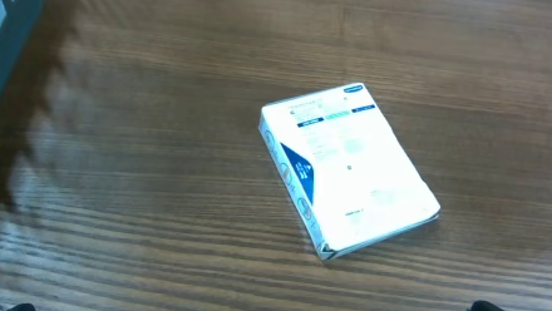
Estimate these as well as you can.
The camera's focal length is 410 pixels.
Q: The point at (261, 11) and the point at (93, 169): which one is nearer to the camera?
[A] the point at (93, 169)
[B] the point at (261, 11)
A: A
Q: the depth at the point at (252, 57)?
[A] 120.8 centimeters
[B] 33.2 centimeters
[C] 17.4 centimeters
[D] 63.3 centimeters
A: B
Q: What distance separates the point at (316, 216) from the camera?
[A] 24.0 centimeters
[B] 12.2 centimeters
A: A
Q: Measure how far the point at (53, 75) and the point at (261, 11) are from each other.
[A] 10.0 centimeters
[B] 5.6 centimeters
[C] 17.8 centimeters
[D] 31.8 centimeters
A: C
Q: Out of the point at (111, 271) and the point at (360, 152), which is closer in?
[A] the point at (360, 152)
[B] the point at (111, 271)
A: B
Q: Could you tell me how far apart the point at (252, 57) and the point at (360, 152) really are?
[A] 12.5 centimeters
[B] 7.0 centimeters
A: A
